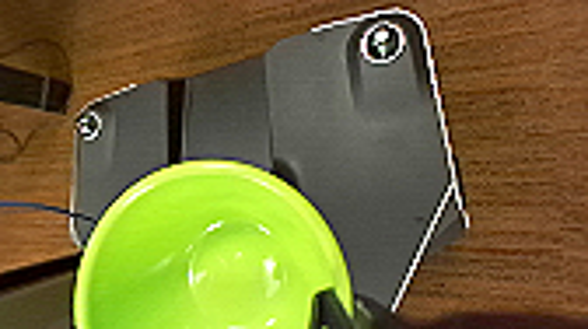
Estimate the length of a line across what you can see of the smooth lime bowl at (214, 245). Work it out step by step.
True size ≈ 11.4 cm
Opposite edges: (85, 245), (337, 245)
Size in pixels = 337 − 85 = 252 px
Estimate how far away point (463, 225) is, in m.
0.42
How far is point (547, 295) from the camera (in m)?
0.51
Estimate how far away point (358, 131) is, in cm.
42.1
